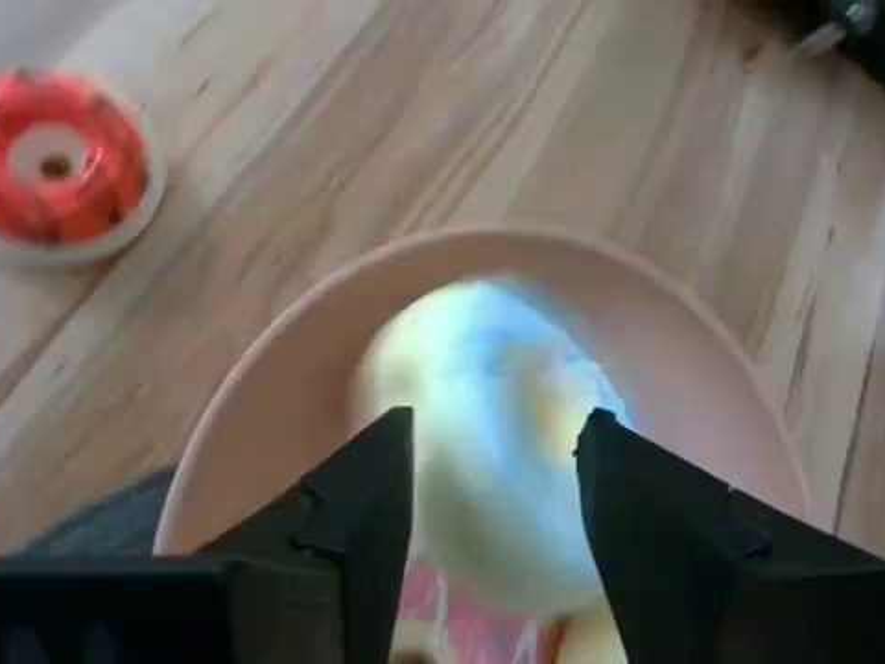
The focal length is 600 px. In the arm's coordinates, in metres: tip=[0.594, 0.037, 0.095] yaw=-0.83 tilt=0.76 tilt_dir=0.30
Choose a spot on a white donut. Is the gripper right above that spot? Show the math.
White donut: pixel (493, 425)
Going straight down, the gripper lands at: (463, 455)
Gap right in the picture ≈ 0.007 m
Gap up in the picture ≈ 0.007 m
Picture right, in the arm's axes = (cos(yaw), sin(yaw)) = (cos(-0.83), sin(-0.83)) = (0.675, -0.738)
Picture up, in the arm's axes = (-sin(yaw), cos(yaw)) = (0.738, 0.675)
Move = gap right × picture right + gap up × picture up = 0.007 × (0.675, -0.738) + 0.007 × (0.738, 0.675) = (0.010, 0.000) m
Target = tip + move = (0.594, 0.037) + (0.010, 0.000) = (0.604, 0.037) m
Length of the move = √(0.010² + 0.000²) = 0.010 m
Lined up (within 0.02 m)? 0.010 < 0.02, so yes
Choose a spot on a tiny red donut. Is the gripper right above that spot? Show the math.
Tiny red donut: pixel (43, 157)
Going straight down, the gripper lands at: (463, 455)
Gap right in the picture ≈ -0.097 m
Gap up in the picture ≈ 0.071 m
Picture right, in the arm's axes = (cos(yaw), sin(yaw)) = (cos(-0.83), sin(-0.83)) = (0.675, -0.738)
Picture up, in the arm's axes = (-sin(yaw), cos(yaw)) = (0.738, 0.675)
Move = gap right × picture right + gap up × picture up = -0.097 × (0.675, -0.738) + 0.071 × (0.738, 0.675) = (-0.013, 0.120) m
Target = tip + move = (0.594, 0.037) + (-0.013, 0.120) = (0.581, 0.157) m
Length of the move = √((-0.013)² + 0.120²) = 0.121 m
Lined up (within 0.02 m)? 0.121 ≥ 0.02, so no
